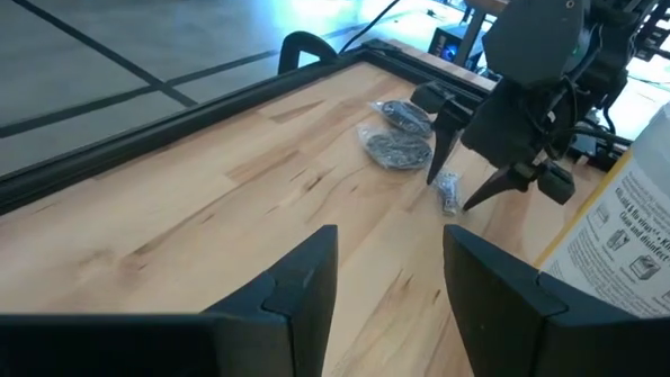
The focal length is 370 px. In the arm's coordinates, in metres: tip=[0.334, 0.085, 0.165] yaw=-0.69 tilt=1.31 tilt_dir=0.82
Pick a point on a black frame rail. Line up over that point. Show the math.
Black frame rail: pixel (34, 181)
Where the gripper would land: below the picture
Error right in the picture: about -0.247 m
Error up in the picture: about 0.156 m
Picture right, in the arm's axes = (cos(yaw), sin(yaw)) = (cos(-0.69), sin(-0.69)) = (0.771, -0.637)
Picture up, in the arm's axes = (-sin(yaw), cos(yaw)) = (0.637, 0.771)
Move = error right * picture right + error up * picture up = -0.247 * (0.771, -0.637) + 0.156 * (0.637, 0.771) = (-0.091, 0.278) m
New position = tip + move = (0.334, 0.085) + (-0.091, 0.278) = (0.243, 0.363) m
Distance to move = sqrt((-0.091)^2 + 0.278^2) = 0.293 m
Lined up before moving (within 0.02 m)? 0.293 >= 0.02, so no
